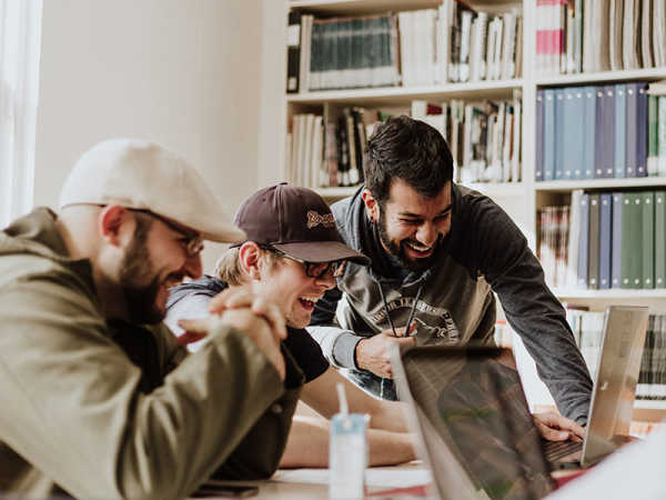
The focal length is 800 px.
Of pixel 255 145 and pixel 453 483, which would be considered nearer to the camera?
pixel 453 483

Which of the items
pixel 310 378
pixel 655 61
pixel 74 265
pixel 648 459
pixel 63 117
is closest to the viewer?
pixel 648 459

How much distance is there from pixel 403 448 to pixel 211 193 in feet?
2.10

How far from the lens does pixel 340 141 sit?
3324mm

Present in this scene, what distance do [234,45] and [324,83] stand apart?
1.33ft

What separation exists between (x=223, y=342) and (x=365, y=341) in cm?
104

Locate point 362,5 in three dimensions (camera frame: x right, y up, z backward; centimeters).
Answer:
(12, 103, -337)

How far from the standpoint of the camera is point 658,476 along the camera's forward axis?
2.35 ft

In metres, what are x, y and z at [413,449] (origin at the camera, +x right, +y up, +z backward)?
(0.15, -0.37, -1.47)

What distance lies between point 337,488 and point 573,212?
2.25 metres

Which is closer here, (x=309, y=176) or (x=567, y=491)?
(x=567, y=491)

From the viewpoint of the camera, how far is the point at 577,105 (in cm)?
302

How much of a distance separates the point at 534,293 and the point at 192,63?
160 centimetres

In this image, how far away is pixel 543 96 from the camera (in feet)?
10.00

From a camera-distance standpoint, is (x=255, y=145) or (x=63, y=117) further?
(x=255, y=145)

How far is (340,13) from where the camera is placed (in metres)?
3.51

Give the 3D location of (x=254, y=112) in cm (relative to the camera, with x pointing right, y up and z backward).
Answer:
(-33, 59, -341)

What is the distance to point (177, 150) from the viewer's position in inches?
112

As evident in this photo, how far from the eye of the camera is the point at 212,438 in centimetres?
90

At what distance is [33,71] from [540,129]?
1.83 metres

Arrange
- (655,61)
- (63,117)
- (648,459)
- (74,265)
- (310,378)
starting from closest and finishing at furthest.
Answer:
(648,459)
(74,265)
(310,378)
(63,117)
(655,61)

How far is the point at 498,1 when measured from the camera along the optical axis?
10.8ft

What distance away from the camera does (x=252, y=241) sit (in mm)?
1695
